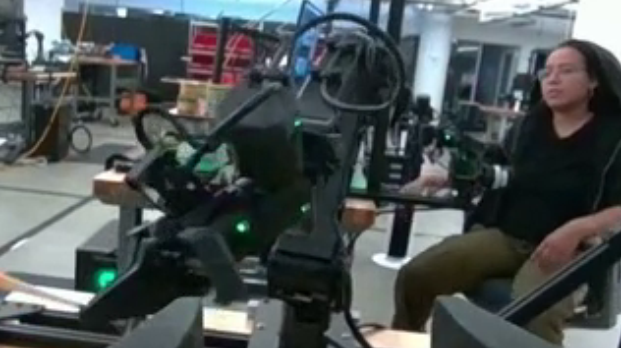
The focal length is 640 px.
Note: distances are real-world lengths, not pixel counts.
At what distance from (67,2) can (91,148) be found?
1278 mm

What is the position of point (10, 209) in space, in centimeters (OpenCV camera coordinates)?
(-202.7, 23.7, 415.7)

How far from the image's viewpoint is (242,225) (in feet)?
1.653

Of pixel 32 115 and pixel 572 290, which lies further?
pixel 32 115

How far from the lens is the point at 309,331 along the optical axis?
2.291 feet

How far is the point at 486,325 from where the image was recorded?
0.304 ft

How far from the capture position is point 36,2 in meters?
5.493

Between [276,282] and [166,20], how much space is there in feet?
16.769

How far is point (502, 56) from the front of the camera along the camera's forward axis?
17.041ft

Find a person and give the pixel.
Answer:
(541,193)

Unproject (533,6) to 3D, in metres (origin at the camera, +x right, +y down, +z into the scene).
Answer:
(1.686, -1.263, 5.045)

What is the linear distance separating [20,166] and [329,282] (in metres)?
5.266

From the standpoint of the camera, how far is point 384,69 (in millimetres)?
714

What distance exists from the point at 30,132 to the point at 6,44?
0.775m

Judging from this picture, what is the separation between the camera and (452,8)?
5106 millimetres

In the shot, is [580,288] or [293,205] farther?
[580,288]

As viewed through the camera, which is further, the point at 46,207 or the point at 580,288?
the point at 46,207

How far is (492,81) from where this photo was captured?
522.7 cm
